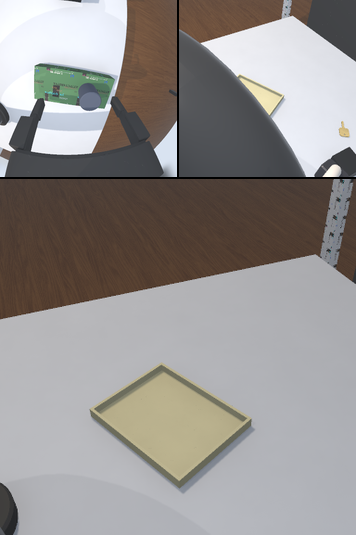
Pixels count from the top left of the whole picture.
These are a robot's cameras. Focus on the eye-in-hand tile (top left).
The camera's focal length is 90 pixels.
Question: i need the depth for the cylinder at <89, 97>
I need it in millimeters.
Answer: Approximately 118 mm.

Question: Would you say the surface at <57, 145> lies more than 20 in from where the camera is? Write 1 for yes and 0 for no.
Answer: 0

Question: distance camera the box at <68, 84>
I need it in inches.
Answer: Approximately 5.7 in.

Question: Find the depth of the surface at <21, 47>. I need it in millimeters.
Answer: Approximately 127 mm.

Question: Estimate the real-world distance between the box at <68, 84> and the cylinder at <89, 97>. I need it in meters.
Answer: Approximately 0.046 m.

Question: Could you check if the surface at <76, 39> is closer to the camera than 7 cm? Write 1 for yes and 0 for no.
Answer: 0

